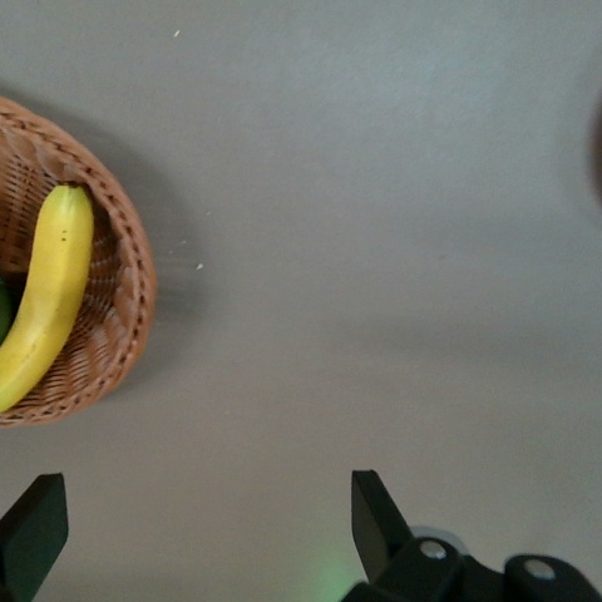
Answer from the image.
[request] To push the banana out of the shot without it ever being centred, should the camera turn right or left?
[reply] right
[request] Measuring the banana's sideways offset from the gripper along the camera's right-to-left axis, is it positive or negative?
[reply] positive
